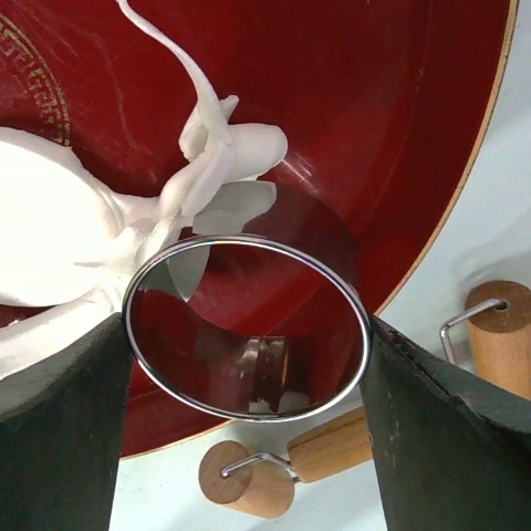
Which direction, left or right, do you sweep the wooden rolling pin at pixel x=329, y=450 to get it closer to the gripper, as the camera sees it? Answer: Left
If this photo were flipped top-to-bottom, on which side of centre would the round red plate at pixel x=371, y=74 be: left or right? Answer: Right
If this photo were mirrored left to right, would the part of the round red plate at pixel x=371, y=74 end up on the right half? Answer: No
